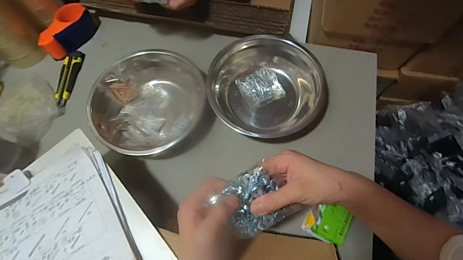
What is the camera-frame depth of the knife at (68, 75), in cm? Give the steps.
Opposite edges: (78, 51), (58, 106)
True size across the line of sight ≈ 15.0 cm
Apparent size = √((78 - 58)² + (106 - 51)²) = 59 px
Focal length ≈ 240 px
Depth = focal length · true size / apparent size = 240 · 15.0 / 59 = 61.0 cm
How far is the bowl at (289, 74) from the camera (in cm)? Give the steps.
Opposite edges: (206, 88), (327, 88)
True size across the line of sight ≈ 28.3 cm
Apparent size = 327 - 206 = 121 px
Depth = focal length · true size / apparent size = 240 · 28.3 / 121 = 56.1 cm
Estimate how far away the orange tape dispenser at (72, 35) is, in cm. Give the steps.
Opposite edges: (88, 10), (46, 52)
True size across the line of sight ≈ 15.9 cm
Apparent size = √((88 - 46)² + (52 - 10)²) = 59 px
Depth = focal length · true size / apparent size = 240 · 15.9 / 59 = 64.7 cm
